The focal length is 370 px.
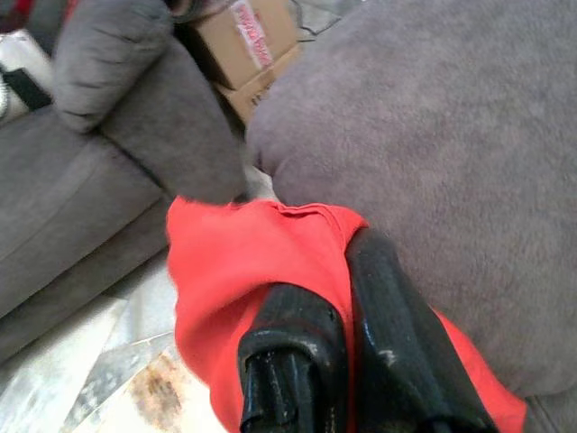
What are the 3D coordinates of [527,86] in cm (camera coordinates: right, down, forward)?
(11.3, -5.9, 17.0)

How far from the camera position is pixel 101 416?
2.616 feet

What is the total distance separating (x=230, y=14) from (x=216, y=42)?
68 millimetres

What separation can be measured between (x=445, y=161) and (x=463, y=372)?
0.134m

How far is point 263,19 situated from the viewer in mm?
867

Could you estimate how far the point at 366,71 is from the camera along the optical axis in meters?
0.205

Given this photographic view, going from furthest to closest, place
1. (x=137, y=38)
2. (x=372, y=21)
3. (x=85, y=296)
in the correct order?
(x=85, y=296)
(x=137, y=38)
(x=372, y=21)

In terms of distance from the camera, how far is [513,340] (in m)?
0.161

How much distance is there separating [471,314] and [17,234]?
0.826 metres

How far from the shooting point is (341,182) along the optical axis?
0.637ft

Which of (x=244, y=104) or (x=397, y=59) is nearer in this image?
(x=397, y=59)

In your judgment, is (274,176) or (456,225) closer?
(456,225)

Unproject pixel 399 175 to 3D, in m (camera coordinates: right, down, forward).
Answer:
(0.055, -0.018, 0.179)

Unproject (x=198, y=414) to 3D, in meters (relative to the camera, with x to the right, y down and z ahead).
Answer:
(-0.175, 0.402, 0.716)

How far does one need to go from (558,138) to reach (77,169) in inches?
29.76

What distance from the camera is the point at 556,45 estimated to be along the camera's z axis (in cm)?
17.3

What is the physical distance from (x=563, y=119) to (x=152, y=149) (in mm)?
710

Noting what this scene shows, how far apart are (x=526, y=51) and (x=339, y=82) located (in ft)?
0.307

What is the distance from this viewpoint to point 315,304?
6.1 centimetres

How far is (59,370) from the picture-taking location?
0.936 m

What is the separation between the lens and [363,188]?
18.7cm

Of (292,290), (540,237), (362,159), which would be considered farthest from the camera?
(362,159)

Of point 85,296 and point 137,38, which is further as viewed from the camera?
point 85,296
